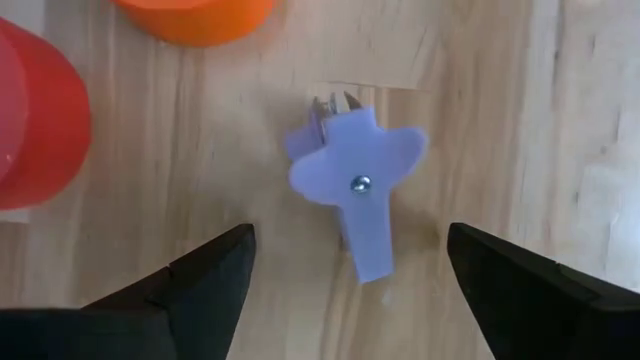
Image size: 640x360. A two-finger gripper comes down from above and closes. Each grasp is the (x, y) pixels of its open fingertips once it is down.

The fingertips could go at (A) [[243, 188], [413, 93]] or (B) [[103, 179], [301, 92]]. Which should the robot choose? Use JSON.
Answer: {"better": "A", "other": "slips"}

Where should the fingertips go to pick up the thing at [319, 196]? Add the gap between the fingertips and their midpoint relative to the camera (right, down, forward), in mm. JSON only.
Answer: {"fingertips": [[294, 242], [433, 146]], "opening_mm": 53, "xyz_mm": [12, 4, 102]}

